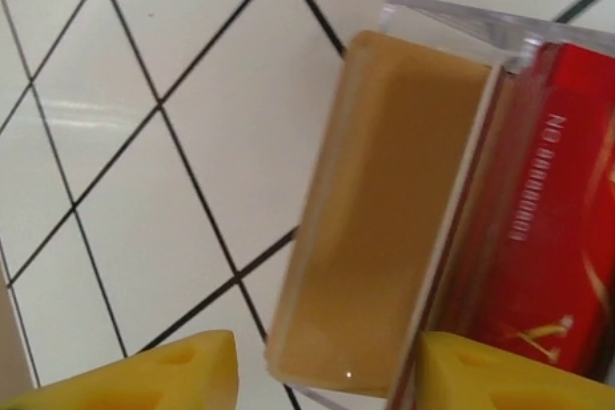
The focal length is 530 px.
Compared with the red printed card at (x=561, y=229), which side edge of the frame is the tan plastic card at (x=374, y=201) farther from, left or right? Right
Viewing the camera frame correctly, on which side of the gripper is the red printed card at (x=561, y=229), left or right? Right
